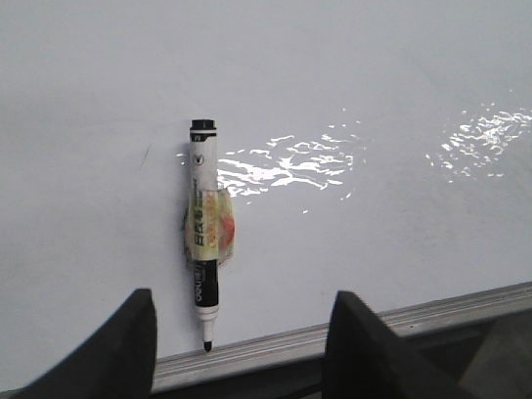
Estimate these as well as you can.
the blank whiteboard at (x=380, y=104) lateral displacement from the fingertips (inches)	3.6 right
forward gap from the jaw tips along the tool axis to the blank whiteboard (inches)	8.1
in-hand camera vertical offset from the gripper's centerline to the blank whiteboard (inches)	0.5 up
